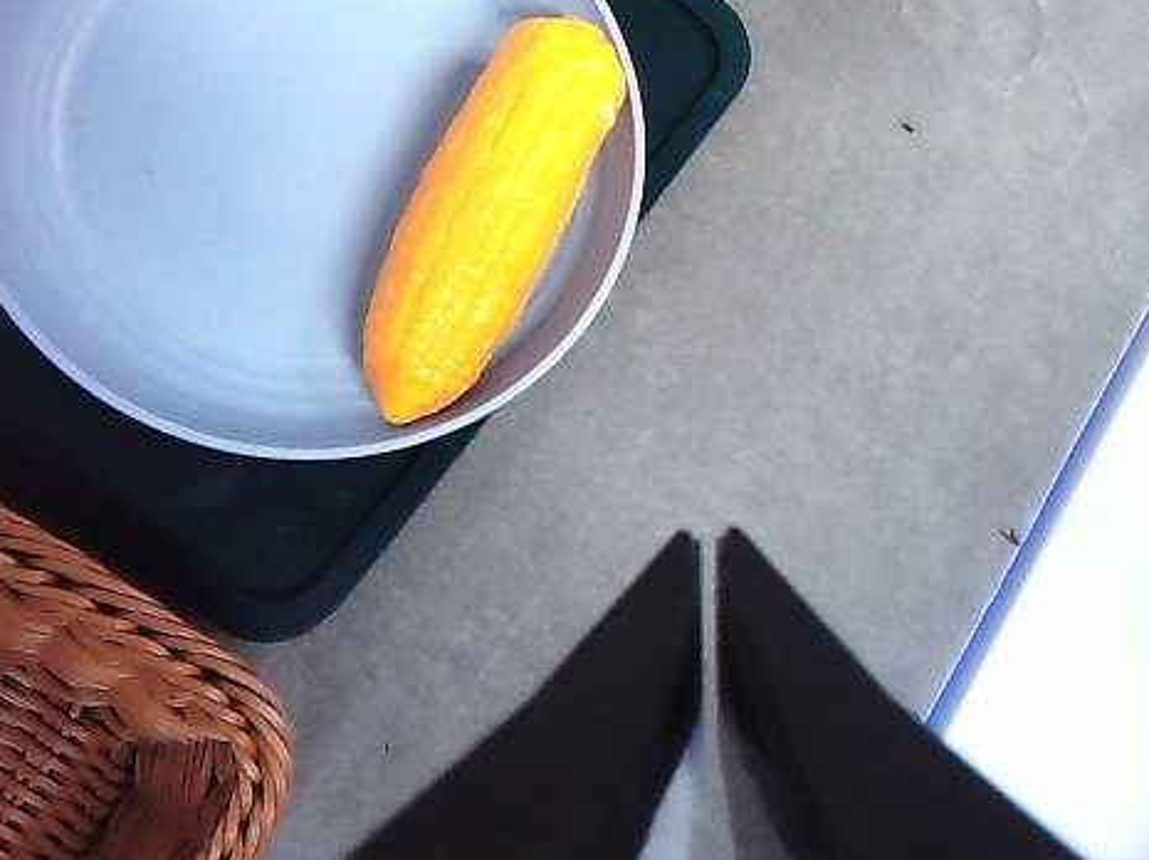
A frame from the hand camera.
the corn real width ... 47 mm
approx. length of the corn ... 140 mm
sensor-to-plate distance ... 361 mm
